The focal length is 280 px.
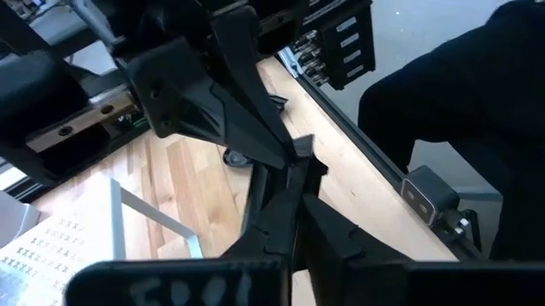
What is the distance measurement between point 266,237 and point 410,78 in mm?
660

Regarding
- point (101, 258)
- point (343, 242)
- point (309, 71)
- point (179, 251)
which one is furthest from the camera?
point (309, 71)

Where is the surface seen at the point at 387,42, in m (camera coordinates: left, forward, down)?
(-0.695, 1.685, -0.694)

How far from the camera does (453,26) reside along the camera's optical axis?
5.139 feet

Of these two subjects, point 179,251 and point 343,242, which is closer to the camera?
point 343,242

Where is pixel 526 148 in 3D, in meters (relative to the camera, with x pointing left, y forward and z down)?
(-0.451, 0.489, -0.013)

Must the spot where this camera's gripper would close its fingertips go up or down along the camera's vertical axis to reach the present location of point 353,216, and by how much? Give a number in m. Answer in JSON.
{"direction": "down", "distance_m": 0.052}

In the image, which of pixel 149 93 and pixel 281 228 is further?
pixel 149 93

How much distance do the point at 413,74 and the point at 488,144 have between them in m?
0.21

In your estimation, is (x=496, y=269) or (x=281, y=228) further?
(x=281, y=228)

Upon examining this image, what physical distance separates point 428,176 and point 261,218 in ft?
0.78

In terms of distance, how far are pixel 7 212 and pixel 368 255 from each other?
2.200 ft

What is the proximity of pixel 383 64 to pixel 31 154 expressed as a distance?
5.694 ft

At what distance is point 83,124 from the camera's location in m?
0.13

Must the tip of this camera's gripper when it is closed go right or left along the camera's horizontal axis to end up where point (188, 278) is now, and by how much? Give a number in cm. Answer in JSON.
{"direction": "left", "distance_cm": 2.1}

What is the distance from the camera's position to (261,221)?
78 mm

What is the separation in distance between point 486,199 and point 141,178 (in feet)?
3.46

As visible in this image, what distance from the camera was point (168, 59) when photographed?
123mm

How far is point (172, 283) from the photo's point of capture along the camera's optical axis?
0.118 ft

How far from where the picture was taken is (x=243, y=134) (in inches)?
5.13

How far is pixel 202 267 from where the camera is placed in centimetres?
3.5

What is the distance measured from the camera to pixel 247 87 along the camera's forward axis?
137mm

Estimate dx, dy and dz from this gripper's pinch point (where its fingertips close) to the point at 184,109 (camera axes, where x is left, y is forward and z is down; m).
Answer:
(0.060, 0.041, -0.044)

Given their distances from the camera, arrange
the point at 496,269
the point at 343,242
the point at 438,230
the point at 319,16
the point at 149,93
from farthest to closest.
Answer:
the point at 319,16, the point at 438,230, the point at 149,93, the point at 343,242, the point at 496,269

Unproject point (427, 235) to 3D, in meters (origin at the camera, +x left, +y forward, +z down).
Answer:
(-0.157, 0.283, 0.083)

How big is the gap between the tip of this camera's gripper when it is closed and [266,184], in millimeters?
38

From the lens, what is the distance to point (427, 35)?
5.255ft
